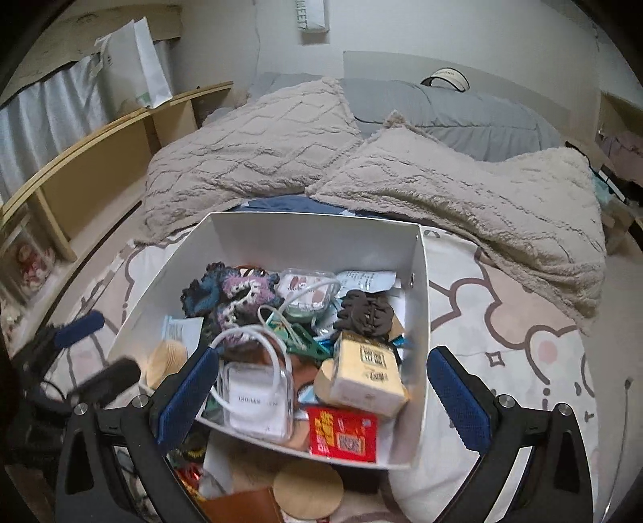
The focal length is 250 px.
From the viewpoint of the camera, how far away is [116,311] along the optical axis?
0.33m

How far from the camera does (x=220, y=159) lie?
1.756ft

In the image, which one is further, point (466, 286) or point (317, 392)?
point (466, 286)

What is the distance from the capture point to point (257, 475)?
0.19m

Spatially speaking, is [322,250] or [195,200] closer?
[322,250]

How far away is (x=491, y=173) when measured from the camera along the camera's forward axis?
46.7 cm

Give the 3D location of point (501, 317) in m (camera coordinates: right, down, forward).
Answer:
(0.270, 0.061, 0.303)

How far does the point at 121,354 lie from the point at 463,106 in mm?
997

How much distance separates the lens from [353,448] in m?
0.18

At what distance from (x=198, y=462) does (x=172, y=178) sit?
22.68 inches

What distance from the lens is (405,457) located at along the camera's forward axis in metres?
0.14

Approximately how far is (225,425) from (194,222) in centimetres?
44.9

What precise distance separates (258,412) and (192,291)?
0.531ft

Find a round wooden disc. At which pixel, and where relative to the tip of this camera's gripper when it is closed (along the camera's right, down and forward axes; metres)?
[307,491], offset (-0.017, 0.163, 0.039)

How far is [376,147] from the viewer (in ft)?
1.86

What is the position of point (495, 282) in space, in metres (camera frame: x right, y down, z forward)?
(0.292, 0.009, 0.349)

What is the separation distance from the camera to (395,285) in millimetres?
341

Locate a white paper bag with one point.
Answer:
(140, 64)
